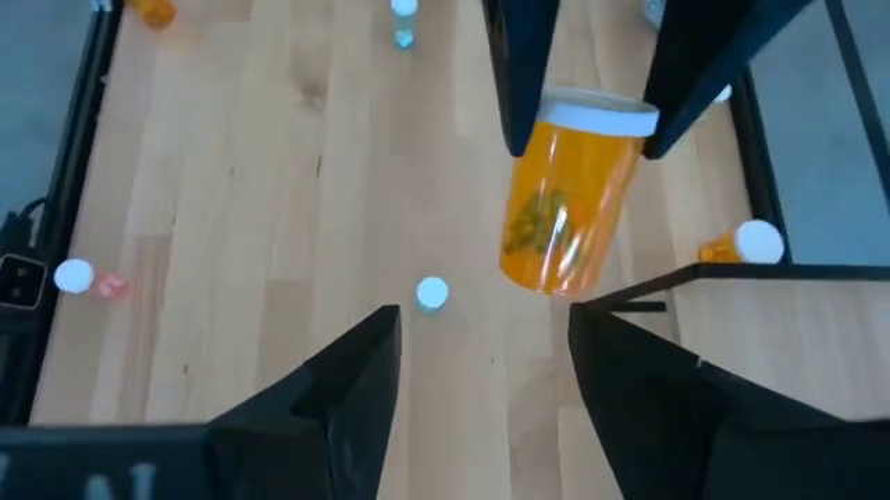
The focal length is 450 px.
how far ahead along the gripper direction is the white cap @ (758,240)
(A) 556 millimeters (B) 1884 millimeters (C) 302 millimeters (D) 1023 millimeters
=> (C) 302 millimeters
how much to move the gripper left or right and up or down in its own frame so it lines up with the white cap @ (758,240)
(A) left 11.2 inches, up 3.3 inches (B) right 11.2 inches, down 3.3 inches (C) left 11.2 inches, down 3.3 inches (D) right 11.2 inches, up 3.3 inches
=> (B) right 11.2 inches, down 3.3 inches
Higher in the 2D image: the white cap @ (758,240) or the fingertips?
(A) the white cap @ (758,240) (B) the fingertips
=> (A) the white cap @ (758,240)
